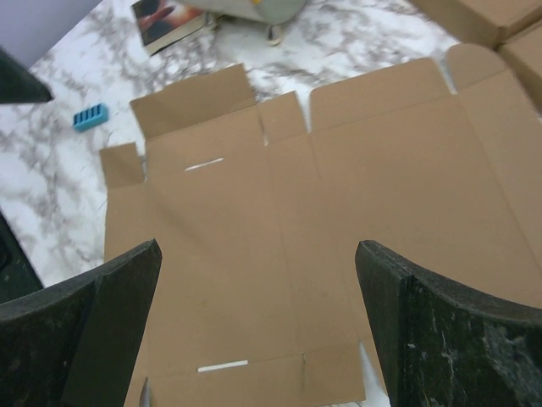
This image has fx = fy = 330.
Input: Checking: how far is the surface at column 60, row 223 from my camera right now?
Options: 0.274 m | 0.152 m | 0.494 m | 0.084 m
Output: 0.494 m
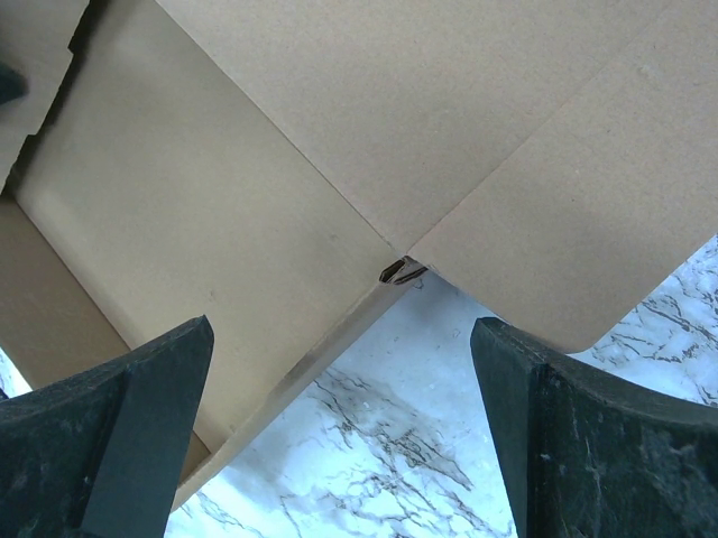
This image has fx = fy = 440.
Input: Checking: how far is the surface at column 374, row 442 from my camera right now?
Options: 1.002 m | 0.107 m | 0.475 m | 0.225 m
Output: 0.225 m
